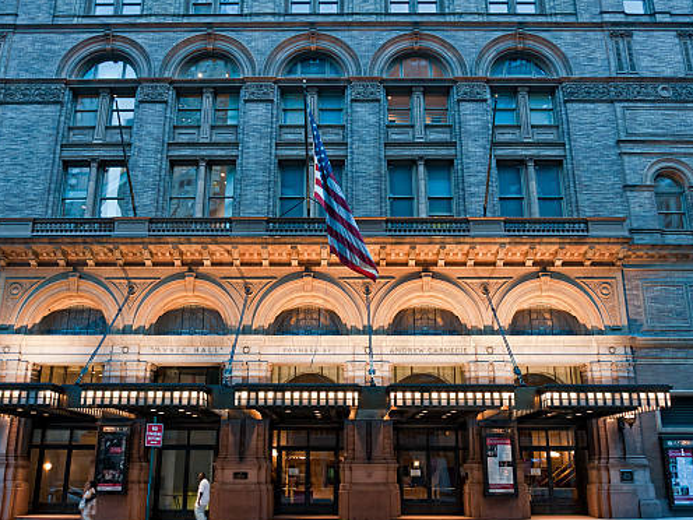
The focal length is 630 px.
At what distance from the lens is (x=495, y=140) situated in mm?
26148

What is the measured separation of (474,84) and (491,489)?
53.1ft

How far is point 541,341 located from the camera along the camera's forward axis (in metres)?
22.8

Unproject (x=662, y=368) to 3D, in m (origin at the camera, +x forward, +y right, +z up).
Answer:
(22.97, 11.49, -3.94)

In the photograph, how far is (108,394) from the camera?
18.6 metres

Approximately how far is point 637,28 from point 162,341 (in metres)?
24.0

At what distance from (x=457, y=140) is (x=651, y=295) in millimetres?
9549

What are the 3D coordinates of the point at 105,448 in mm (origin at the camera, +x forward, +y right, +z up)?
(21446, -8347, -6508)

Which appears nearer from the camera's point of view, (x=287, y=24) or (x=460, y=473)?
(x=460, y=473)

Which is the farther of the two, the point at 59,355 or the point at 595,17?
the point at 595,17

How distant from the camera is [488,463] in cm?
2138

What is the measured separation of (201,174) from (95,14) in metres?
10.1

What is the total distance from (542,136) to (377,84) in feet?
23.9

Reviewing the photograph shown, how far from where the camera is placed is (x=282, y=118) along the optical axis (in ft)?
87.6

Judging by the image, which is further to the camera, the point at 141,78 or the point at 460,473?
the point at 141,78

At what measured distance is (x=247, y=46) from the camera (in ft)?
89.7

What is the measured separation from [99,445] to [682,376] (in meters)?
20.9

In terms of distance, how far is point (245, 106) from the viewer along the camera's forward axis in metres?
26.3

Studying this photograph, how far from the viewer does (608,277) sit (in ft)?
77.5

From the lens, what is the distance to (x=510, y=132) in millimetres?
26527

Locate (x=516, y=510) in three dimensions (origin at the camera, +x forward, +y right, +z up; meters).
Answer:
(21.36, 5.77, -8.53)
